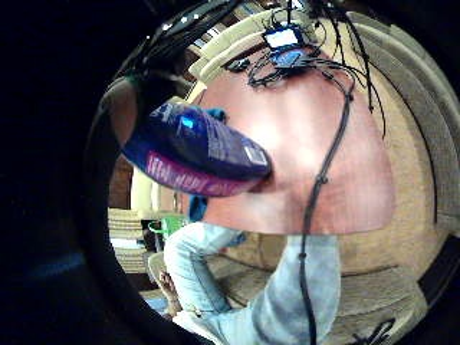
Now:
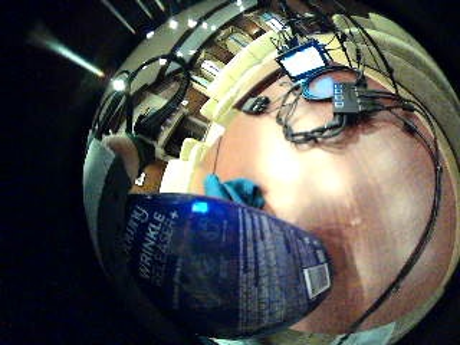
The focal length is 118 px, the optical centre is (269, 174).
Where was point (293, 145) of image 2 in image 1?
[252, 89]
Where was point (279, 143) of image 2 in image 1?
[245, 88]
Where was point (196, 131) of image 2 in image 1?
[181, 89]
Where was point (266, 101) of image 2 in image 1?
[247, 62]
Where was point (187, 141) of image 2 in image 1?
[174, 99]
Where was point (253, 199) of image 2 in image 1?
[220, 121]
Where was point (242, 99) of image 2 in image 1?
[230, 60]
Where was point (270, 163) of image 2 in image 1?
[236, 100]
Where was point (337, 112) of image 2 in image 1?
[278, 68]
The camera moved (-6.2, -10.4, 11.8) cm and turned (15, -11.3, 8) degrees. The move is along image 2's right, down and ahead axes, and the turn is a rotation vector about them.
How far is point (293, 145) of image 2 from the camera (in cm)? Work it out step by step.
Same point in image 1: (252, 89)
Lens distortion: too large to triangulate
Depth by eye ≈ 22.7 cm
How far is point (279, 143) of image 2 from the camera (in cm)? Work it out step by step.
Same point in image 1: (245, 88)
Lens distortion: too large to triangulate
Depth by eye ≈ 25.9 cm
